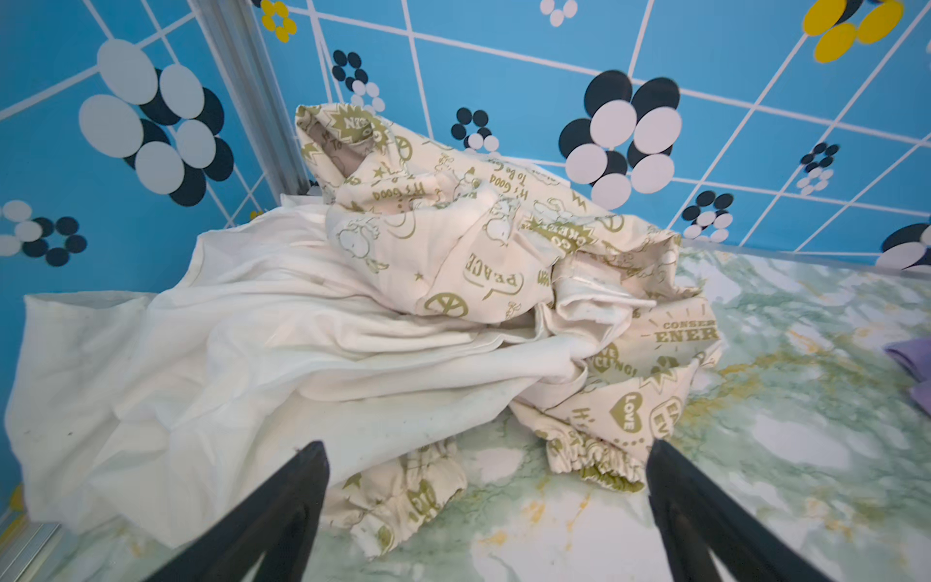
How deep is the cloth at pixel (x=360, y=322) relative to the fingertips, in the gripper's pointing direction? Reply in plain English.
The approach-axis offset between the TCP and the cloth at pixel (x=360, y=322) is 12.8 cm.
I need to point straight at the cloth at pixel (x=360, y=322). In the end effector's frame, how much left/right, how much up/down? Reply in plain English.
Aligning the claw with the cloth at pixel (x=360, y=322) in the tool frame takes 8.6 cm to the left and 4.5 cm down.
